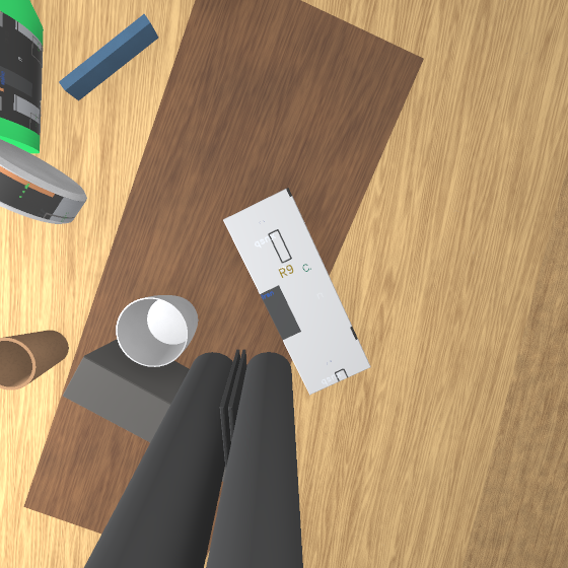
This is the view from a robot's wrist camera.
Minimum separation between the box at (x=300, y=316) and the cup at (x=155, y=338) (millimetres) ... 71 mm
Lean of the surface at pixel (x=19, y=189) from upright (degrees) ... 50 deg
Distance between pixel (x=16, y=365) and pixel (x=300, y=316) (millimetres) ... 305 mm
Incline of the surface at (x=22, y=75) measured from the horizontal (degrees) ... 80 deg
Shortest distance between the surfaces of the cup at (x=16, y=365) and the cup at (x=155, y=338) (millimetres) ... 87 mm
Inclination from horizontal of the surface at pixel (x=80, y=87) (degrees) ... 90 deg
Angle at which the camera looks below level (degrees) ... 83 deg
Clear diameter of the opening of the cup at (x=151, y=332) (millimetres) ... 65 mm
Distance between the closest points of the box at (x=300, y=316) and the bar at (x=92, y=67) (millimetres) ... 189 mm
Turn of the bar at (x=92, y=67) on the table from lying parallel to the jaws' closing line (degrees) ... 35 deg
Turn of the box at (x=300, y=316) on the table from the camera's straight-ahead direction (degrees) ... 22 deg
